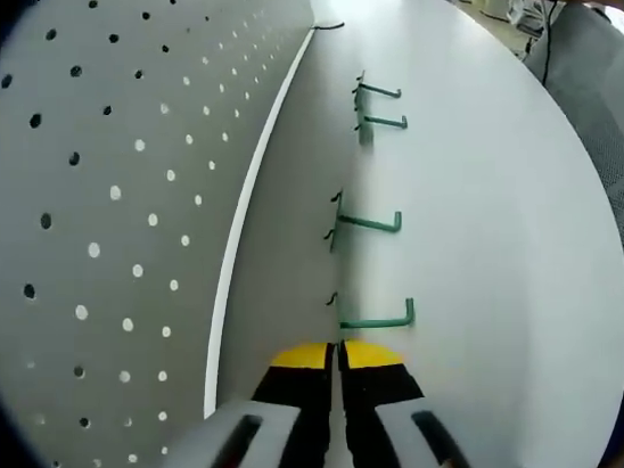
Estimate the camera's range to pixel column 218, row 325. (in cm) 14.8
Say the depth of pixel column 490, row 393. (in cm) 8.8
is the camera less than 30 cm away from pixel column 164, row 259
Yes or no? Yes.
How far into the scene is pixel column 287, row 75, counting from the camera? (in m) 0.247
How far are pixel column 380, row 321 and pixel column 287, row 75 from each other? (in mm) 279
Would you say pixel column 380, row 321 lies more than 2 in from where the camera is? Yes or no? Yes.
